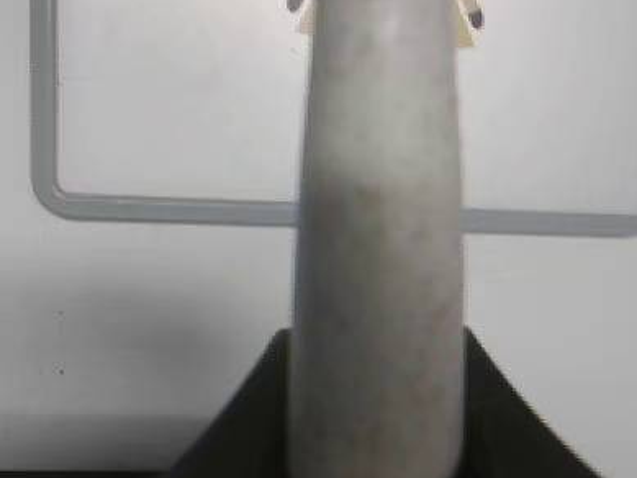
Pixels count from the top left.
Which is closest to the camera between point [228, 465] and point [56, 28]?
point [228, 465]
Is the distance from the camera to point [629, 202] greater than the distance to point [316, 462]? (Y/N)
Y
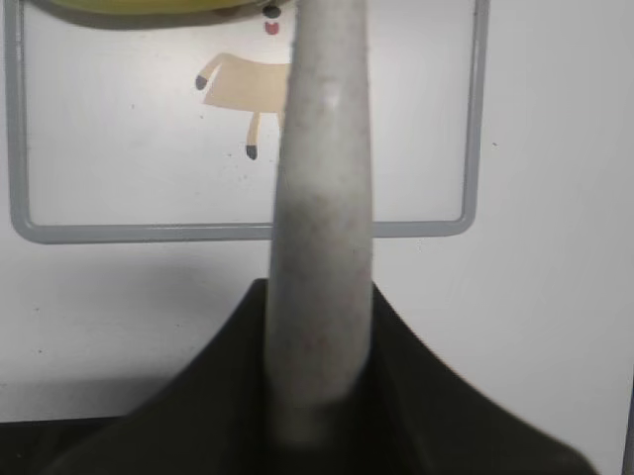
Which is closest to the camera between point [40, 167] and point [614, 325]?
point [40, 167]
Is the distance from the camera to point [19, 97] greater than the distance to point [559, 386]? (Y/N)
N
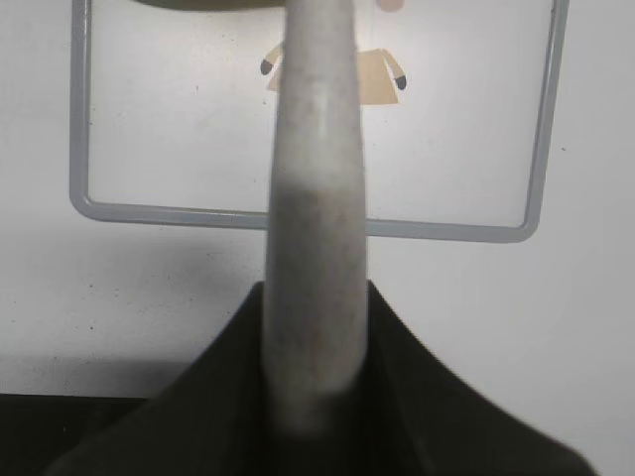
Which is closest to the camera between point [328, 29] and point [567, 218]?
point [328, 29]
